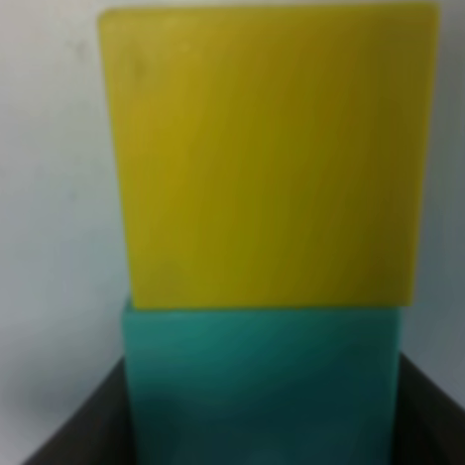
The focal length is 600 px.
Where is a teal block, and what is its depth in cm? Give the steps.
Position in the image: (242, 386)
Edges: (127, 386), (396, 386)
Size in pixels = 396 - 127 = 269 px
Physical size ≈ 4.3 cm
Distance from the camera = focal length · physical size / size in pixels = 600 · 4.3 / 269 = 9.6 cm
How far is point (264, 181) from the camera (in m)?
0.084
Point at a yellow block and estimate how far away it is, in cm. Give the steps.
Position in the image: (270, 123)
Edges: (117, 158), (425, 153)
Size in pixels = √((425 - 117)² + (158 - 153)²) = 308 px
Physical size ≈ 4.2 cm
Distance from the camera = focal length · physical size / size in pixels = 600 · 4.2 / 308 = 8.2 cm
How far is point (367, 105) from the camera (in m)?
0.080
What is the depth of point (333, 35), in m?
0.076
